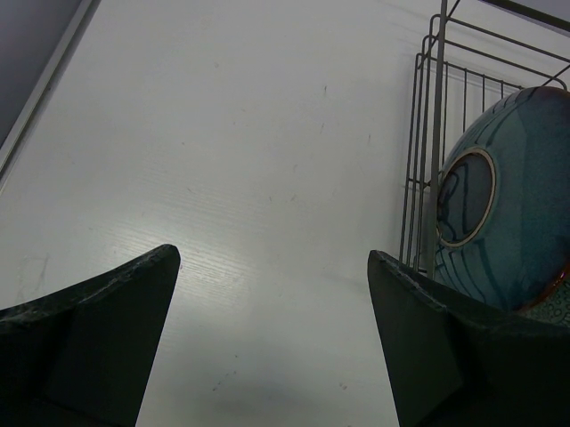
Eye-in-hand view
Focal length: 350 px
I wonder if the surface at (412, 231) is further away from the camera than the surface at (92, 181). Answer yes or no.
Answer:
Yes.
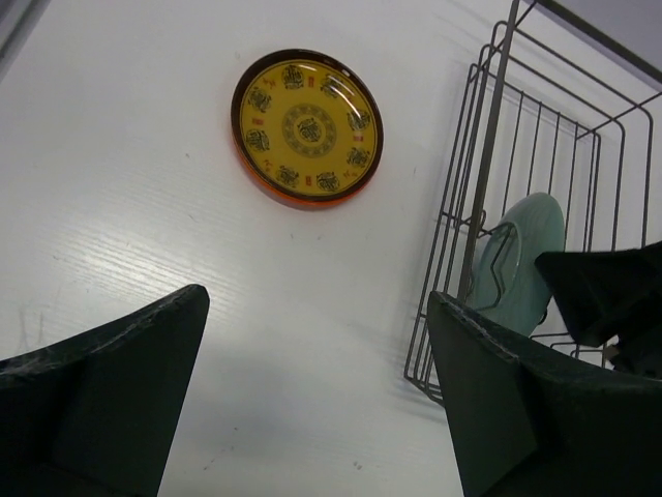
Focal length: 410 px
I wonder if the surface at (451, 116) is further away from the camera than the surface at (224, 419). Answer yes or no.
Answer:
Yes.
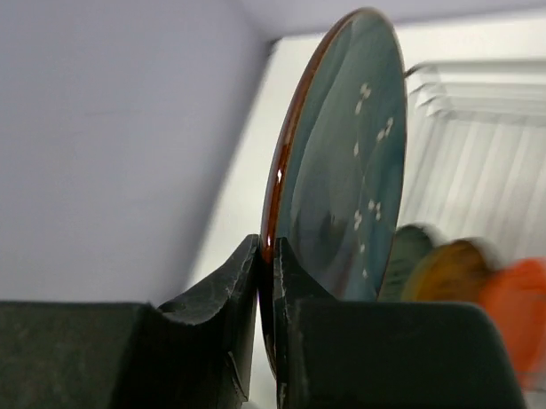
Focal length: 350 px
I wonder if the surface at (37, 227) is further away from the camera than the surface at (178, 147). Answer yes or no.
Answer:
No.
